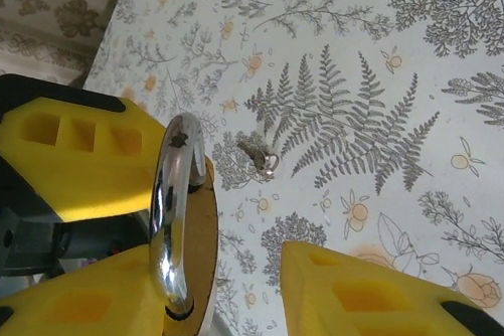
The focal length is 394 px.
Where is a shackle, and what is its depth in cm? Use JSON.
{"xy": [169, 222], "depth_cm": 7.3}
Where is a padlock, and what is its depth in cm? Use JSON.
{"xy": [258, 157], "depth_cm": 31.9}
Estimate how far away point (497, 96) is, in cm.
20.9
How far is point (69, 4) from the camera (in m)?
0.631
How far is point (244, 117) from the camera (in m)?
0.344
